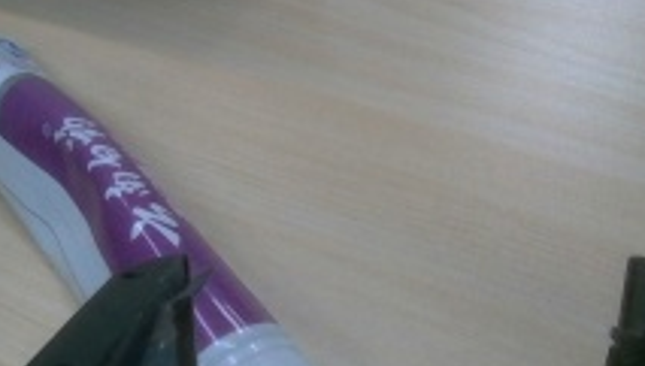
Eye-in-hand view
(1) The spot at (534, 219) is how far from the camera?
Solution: Seen from the camera, the spot at (534, 219) lies at a depth of 176 mm.
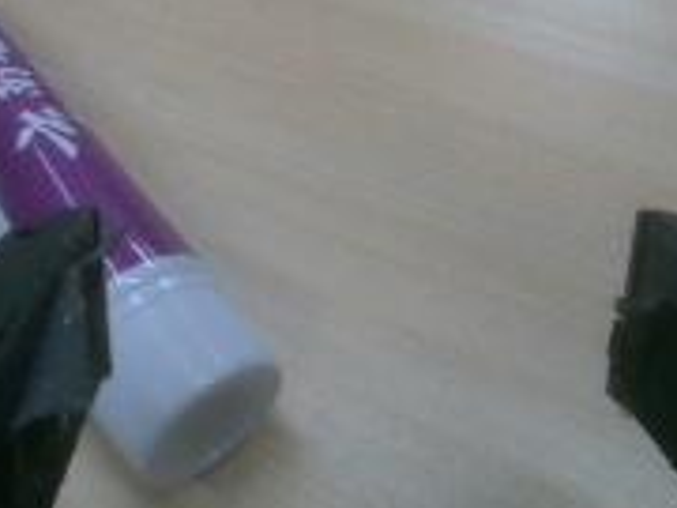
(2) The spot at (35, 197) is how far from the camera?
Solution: Seen from the camera, the spot at (35, 197) lies at a depth of 132 mm.
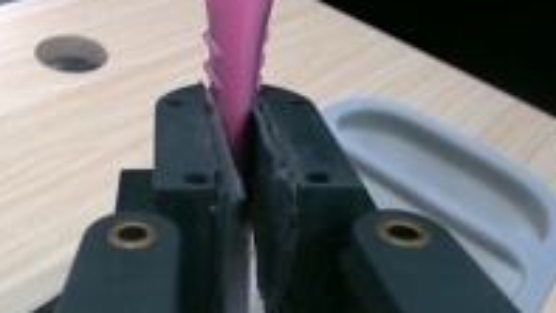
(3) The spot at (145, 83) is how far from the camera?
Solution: Seen from the camera, the spot at (145, 83) lies at a depth of 397 mm.
